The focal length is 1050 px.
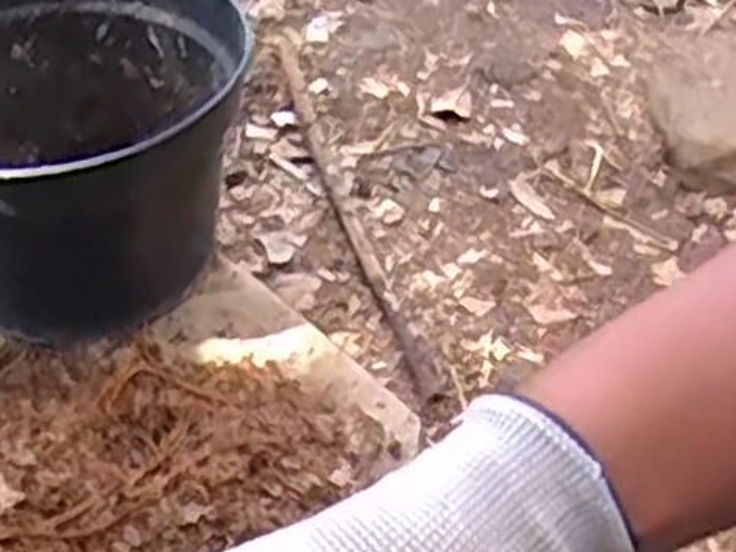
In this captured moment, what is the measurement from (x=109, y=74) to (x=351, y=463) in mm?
442

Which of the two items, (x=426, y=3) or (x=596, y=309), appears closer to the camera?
(x=596, y=309)

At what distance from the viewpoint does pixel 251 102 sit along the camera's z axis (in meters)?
1.122

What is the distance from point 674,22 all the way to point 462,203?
41.3cm

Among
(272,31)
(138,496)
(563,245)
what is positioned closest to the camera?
(138,496)

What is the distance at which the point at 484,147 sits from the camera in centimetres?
107.7

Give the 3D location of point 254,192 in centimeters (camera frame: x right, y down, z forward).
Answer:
(-11.2, -8.3, 103.5)

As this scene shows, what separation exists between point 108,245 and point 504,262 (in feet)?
1.181

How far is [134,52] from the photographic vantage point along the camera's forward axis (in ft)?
3.143

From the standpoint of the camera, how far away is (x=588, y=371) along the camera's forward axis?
0.241 meters

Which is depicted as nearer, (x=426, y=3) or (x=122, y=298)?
(x=122, y=298)

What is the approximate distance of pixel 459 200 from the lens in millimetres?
1015

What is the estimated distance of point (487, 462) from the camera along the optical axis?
22.3 cm

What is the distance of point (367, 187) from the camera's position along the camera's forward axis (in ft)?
3.359

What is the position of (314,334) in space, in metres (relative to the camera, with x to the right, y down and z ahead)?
(-0.045, 0.049, 0.872)

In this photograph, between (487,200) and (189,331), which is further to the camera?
(487,200)

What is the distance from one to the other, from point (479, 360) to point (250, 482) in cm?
22.3

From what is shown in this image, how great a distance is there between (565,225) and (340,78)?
30.1 cm

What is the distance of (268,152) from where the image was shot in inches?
42.28

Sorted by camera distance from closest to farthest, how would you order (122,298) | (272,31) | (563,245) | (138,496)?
(138,496)
(122,298)
(563,245)
(272,31)

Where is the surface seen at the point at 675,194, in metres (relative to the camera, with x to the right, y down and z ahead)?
(0.301, -0.080, 1.043)

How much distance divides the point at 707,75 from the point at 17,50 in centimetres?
69.3

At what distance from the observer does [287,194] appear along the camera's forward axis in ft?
3.372
